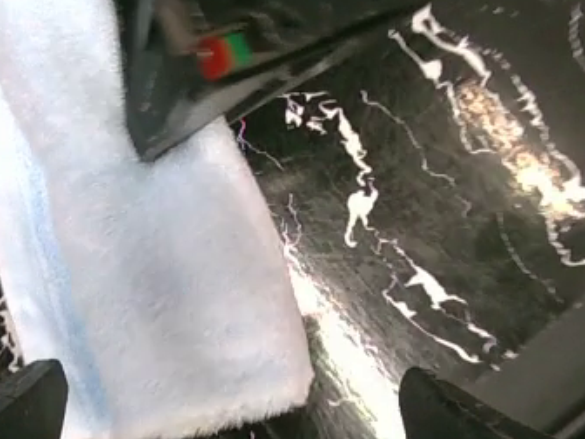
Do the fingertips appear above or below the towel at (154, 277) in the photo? Below.
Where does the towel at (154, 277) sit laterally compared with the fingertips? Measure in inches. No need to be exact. 1 in left.
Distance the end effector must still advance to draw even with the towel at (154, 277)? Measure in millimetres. 51 mm.
